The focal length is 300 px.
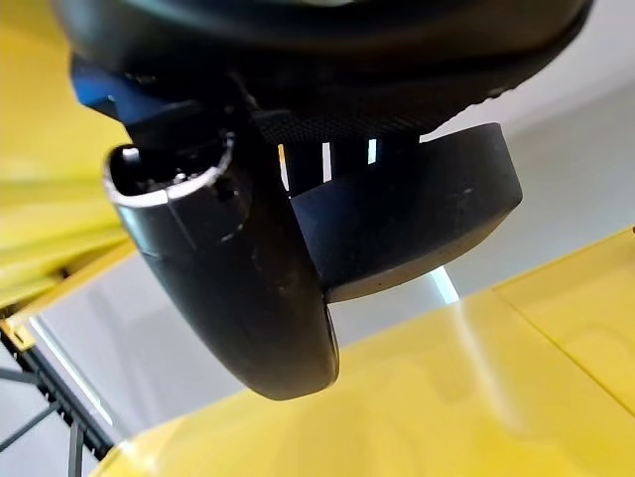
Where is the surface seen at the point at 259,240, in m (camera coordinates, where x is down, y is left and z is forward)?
(-0.001, 0.012, 0.062)

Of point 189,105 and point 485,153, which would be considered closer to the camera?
point 189,105

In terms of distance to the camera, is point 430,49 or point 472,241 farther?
point 472,241

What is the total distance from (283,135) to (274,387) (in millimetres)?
62

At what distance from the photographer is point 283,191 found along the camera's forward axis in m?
0.07

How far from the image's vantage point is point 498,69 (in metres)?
0.05

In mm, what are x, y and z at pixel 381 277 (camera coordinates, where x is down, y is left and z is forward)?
(8, -17, 81)

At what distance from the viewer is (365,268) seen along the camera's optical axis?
0.258 ft

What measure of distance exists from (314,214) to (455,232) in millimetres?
40

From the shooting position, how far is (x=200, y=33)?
4.3 cm

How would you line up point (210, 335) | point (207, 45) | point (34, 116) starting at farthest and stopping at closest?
point (34, 116) > point (210, 335) > point (207, 45)

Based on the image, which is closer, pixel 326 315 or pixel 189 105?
pixel 189 105

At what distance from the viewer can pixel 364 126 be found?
0.198ft

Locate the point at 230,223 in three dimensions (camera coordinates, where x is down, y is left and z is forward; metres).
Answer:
(-0.005, 0.016, 0.056)

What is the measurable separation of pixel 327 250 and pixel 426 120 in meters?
0.04

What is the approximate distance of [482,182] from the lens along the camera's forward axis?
0.273ft

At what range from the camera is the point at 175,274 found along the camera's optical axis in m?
0.06

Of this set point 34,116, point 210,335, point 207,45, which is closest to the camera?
point 207,45

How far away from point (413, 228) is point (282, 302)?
39mm

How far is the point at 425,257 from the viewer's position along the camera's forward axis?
7.9 cm

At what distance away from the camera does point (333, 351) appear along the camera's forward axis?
0.269 feet

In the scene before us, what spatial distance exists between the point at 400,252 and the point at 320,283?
0.02 metres

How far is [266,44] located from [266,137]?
2.5 centimetres
